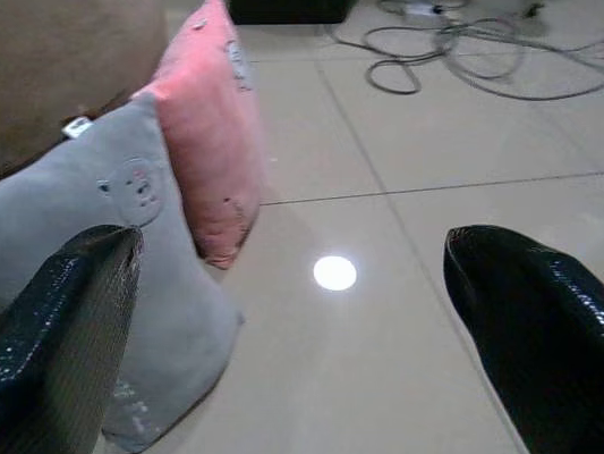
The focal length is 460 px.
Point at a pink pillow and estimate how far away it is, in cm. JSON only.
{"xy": [203, 92], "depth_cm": 59.4}
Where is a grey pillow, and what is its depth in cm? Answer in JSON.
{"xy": [104, 177], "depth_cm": 45.8}
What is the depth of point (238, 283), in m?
0.786
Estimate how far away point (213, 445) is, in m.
0.610
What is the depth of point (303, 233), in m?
0.869
